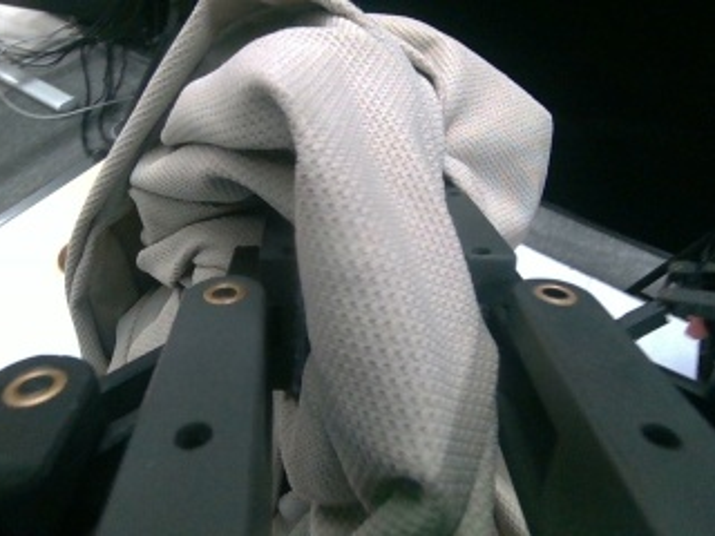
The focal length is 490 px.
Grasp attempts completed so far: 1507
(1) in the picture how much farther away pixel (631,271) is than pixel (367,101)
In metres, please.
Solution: About 1.167 m
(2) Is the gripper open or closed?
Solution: The gripper is partly open, with its fingers held apart by the fabric between them.
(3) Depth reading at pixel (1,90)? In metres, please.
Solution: About 1.491 m
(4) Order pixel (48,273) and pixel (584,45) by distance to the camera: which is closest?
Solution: Pixel (48,273)
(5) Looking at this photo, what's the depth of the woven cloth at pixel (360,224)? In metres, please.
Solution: About 0.065 m
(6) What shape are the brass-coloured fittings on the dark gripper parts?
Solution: Round, like rings
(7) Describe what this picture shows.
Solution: A dark gripper with brass-coloured fittings holds a bunched-up, light beige textured cloth above a white surface, with some cables in the background.
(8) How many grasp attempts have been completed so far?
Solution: So far, 1507 grasp attempts have been completed.
